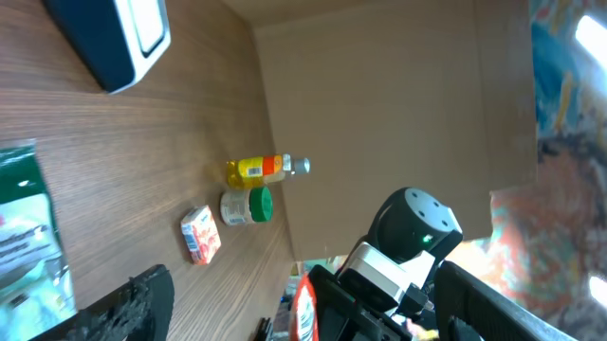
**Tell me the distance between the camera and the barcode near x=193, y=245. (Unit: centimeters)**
around 43.9 cm

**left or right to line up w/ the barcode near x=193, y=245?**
left

